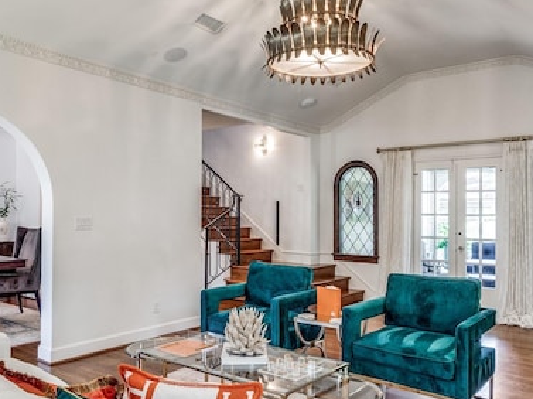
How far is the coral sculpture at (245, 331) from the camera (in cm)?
288.7
